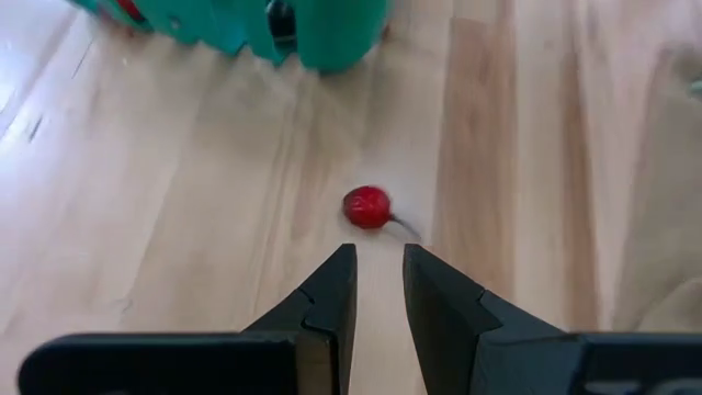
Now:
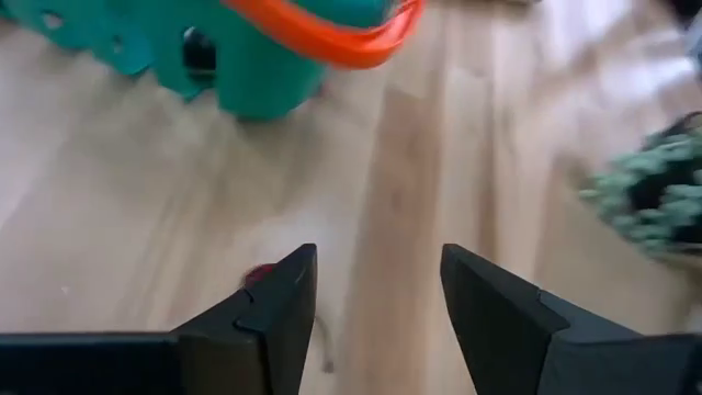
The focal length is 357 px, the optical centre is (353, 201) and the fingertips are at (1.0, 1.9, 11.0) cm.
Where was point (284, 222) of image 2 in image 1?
[370, 159]
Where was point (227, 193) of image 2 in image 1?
[319, 141]
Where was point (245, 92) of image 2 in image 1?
[321, 46]
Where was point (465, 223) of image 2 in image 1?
[550, 141]
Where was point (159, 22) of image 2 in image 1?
[249, 1]
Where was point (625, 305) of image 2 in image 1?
out of view
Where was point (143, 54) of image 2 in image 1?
[240, 34]
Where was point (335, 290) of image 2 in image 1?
[423, 211]
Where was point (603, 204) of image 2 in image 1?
out of view
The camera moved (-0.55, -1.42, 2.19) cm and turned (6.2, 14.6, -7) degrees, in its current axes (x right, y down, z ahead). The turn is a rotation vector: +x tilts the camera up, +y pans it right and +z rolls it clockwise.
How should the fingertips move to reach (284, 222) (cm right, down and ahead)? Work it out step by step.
In image 1: (370, 159)
Lens distortion: small
With the camera's turn undone = (370, 159) rotated by (-6.2, -14.6, 7) degrees = (281, 194)
Disparity in y = 194 - 222 = -28 px
Pixels from centre = 194 - 201 = -7 px
Depth = (focal length · move down - pixels from centre · move ahead) / disparity = (357 · (-1.42) - (-7) · 2.19) / (-28) = (-506.94 - (-15.33)) / (-28) = -491.61 / (-28) = 17.6 cm
Right of the camera = (x - centre x) · depth / focal length = (284 - 353) · 17.6 / 357 = -3.4 cm
Down from the camera = (y - centre y) · depth / focal length = (222 - 201) · 17.6 / 357 = 1.0 cm
Offset = (right, down, depth) - fingertips = (-3.4, 1.0, 17.6) - (1.0, 1.9, 11.0) = (-4.4, -0.9, 6.6) cm
If I closed now, would that point be between the fingertips? no
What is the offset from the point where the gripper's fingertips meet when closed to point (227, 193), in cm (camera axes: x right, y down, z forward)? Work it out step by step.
In image 1: (319, 141)
Lens distortion: small
With the camera's turn undone = (319, 141) rotated by (-6.2, -14.6, 7) degrees = (230, 168)
Disparity in y = 168 - 193 = -25 px
Pixels from centre = 168 - 201 = -33 px
Depth = (focal length · move down - pixels from centre · move ahead) / disparity = (357 · (-1.42) - (-33) · 2.19) / (-25) = (-506.94 - (-72.27)) / (-25) = -434.67 / (-25) = 17.4 cm
Right of the camera = (x - centre x) · depth / focal length = (227 - 353) · 17.4 / 357 = -6.1 cm
Down from the camera = (y - centre y) · depth / focal length = (193 - 201) · 17.4 / 357 = -0.4 cm
Offset = (right, down, depth) - fingertips = (-6.1, -0.4, 17.4) - (1.0, 1.9, 11.0) = (-7.1, -2.3, 6.4) cm
If I closed now, would that point be between the fingertips? no
